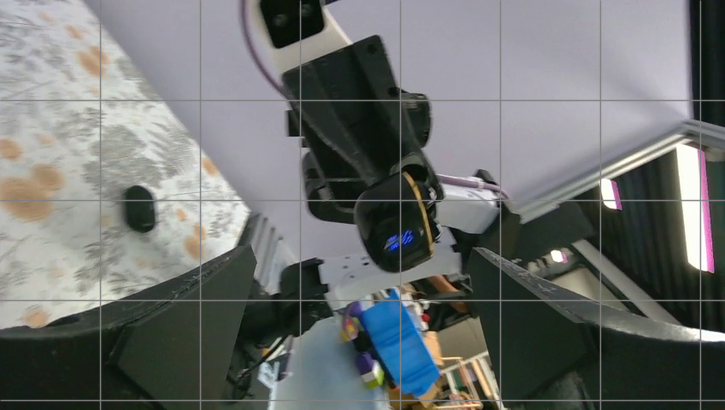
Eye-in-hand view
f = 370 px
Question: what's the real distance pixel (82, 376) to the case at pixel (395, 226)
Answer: ~4.9 inches.

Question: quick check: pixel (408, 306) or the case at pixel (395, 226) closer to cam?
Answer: The case at pixel (395, 226).

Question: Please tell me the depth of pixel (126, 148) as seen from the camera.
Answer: ~20.1 inches.

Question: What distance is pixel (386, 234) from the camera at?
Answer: ~6.7 inches.

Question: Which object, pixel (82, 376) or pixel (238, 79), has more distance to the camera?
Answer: Pixel (238, 79).

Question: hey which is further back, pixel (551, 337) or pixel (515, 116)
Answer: Pixel (515, 116).

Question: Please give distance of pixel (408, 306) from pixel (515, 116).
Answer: ~23.4 inches.

